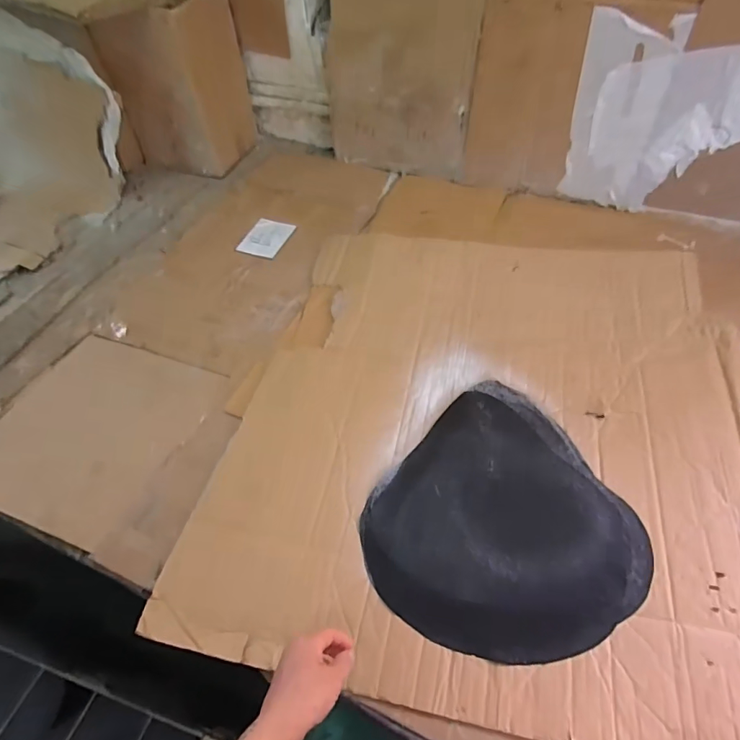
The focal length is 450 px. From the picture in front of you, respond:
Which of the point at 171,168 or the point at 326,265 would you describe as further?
the point at 171,168

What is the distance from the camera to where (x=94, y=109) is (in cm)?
118.1

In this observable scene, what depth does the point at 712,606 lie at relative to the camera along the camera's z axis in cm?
52.5

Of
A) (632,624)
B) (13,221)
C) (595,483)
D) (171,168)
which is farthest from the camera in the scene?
(171,168)

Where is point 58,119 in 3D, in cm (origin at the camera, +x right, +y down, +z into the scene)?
(-79.6, -63.3, 123.2)

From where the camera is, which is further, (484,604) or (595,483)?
(595,483)

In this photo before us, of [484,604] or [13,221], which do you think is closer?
[484,604]

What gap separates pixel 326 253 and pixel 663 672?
95.7cm

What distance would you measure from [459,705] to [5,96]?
5.614 ft

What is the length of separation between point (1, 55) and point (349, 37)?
864 mm

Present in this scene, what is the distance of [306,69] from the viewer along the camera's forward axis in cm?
129.7

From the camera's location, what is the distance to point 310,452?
0.72 metres

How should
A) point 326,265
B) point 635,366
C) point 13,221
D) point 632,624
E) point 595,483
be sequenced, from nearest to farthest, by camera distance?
1. point 632,624
2. point 595,483
3. point 635,366
4. point 326,265
5. point 13,221

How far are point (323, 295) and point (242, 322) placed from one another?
17.7cm

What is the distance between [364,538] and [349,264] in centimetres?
61.0

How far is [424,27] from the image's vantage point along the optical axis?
1097mm

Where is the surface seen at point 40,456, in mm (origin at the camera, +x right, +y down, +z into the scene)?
(-563, 151, 788)

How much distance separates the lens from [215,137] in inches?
50.74

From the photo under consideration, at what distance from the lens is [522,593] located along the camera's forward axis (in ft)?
1.84

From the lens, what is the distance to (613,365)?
791 millimetres

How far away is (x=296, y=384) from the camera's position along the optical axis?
31.86 inches

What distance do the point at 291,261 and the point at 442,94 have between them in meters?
0.56

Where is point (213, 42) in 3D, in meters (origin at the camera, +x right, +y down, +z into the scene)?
(-0.393, -0.821, 1.213)
